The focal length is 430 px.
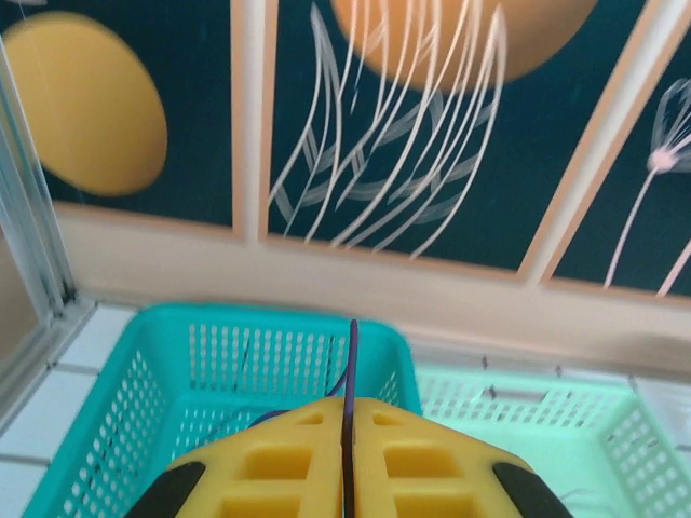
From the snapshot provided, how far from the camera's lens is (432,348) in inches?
22.53

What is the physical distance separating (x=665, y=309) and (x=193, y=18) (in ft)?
2.085

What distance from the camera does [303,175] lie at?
464mm

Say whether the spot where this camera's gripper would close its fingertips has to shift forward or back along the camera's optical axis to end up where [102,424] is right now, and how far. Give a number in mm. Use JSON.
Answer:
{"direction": "forward", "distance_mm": 227}

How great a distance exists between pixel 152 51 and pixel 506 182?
37.6 cm

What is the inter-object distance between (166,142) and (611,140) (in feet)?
1.493

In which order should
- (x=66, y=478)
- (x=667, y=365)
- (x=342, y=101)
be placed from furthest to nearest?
(x=667, y=365)
(x=342, y=101)
(x=66, y=478)

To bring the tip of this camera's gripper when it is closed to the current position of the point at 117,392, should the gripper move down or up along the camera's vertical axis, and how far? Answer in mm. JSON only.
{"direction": "down", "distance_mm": 72}

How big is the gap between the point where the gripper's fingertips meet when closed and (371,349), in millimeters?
338

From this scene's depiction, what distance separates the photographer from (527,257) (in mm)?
508

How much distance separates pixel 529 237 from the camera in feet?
1.615

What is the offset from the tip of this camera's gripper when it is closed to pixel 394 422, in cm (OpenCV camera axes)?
(0.8, -0.4, -1.5)

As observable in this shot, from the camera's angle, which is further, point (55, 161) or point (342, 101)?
point (55, 161)

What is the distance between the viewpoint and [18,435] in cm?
39.9

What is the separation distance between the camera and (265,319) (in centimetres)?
41.3

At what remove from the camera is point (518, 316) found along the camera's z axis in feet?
1.846

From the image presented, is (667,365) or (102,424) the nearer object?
(102,424)

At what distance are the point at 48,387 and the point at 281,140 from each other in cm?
35.6

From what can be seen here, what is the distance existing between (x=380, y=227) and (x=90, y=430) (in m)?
0.337

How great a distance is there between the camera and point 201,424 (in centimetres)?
42.4

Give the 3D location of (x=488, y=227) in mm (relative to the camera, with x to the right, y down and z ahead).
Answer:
(166, -39, 487)

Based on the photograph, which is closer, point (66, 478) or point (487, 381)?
point (66, 478)

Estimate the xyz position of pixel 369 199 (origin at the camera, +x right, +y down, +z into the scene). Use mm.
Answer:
(29, -69, 476)

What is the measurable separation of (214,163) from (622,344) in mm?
581

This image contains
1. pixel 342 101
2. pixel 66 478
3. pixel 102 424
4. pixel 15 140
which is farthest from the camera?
pixel 15 140

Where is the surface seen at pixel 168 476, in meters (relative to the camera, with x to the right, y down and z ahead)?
(-0.025, 0.031, 0.061)

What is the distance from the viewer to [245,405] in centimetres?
44.6
